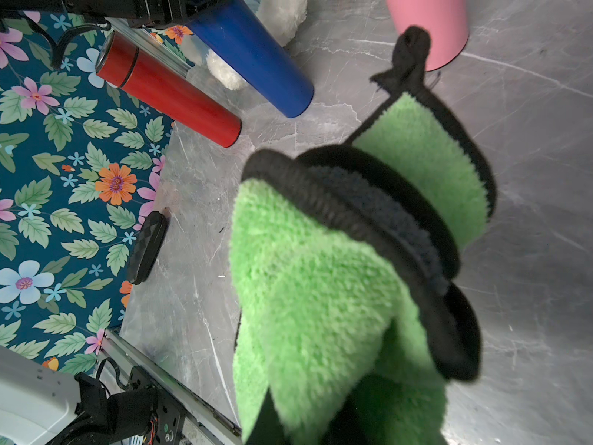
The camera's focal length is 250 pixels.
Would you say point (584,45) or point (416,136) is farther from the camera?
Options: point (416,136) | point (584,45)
point (584,45)
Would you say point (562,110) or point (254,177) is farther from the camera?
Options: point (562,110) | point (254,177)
point (562,110)
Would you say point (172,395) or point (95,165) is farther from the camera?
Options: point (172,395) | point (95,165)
point (95,165)
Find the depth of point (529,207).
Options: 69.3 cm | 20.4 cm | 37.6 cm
20.4 cm
